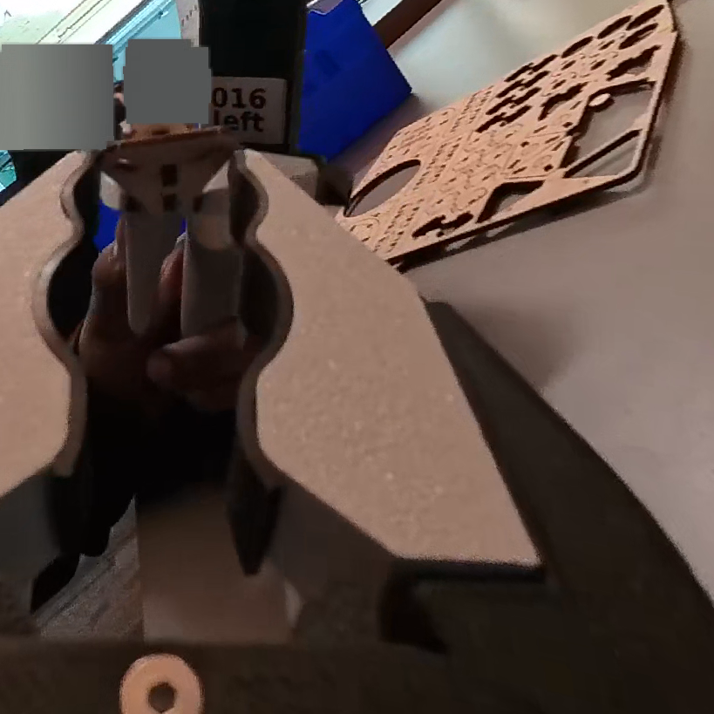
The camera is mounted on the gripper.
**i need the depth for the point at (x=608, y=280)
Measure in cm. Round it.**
24 cm

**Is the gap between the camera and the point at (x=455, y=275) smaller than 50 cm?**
yes

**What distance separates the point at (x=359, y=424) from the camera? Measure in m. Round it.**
0.08 m

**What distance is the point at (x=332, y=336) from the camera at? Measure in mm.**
90 mm

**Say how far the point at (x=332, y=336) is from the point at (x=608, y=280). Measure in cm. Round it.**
17 cm

